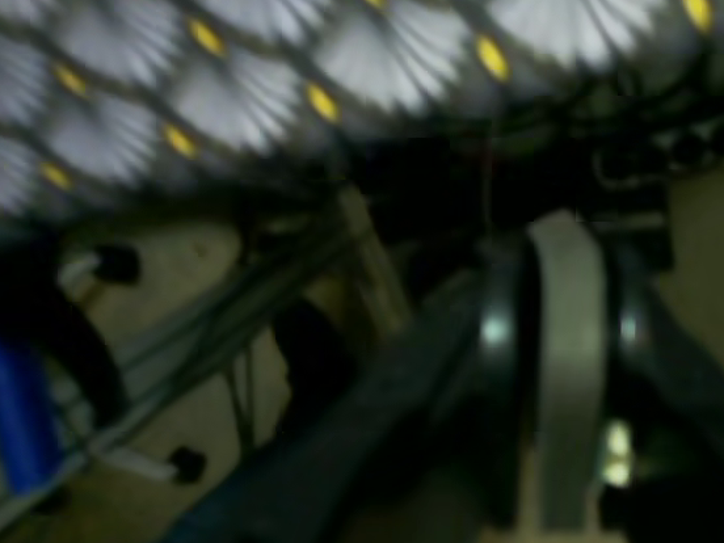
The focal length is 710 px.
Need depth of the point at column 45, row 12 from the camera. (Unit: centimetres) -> 18.6cm.
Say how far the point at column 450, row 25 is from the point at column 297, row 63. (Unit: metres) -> 0.036m.
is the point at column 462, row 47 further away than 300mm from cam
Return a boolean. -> False
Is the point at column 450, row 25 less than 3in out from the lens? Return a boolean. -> False
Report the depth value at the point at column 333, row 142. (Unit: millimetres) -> 167mm.
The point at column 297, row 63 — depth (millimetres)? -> 161mm.
